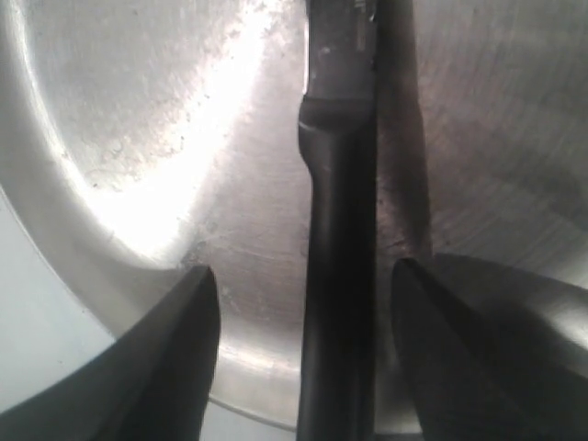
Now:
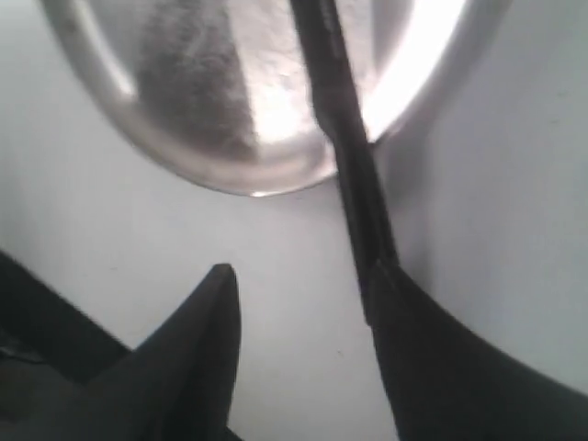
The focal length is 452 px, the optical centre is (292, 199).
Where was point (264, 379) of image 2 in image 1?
out of view
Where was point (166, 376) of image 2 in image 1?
on the gripper
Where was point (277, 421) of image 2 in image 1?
out of view
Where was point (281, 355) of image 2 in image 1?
out of view
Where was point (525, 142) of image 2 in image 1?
out of view
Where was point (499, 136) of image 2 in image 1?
out of view
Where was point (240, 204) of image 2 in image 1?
hidden
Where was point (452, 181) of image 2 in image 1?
out of view
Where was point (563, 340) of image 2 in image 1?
out of view
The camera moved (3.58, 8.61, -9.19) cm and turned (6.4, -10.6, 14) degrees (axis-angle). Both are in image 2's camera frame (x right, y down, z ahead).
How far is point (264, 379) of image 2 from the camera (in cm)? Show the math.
Match in image 1: out of view, so can't triangulate
Depth ≈ 29.9 cm
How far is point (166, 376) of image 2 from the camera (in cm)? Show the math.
Match in image 1: it moves with the camera, so can't triangulate
Depth ≈ 7.3 cm
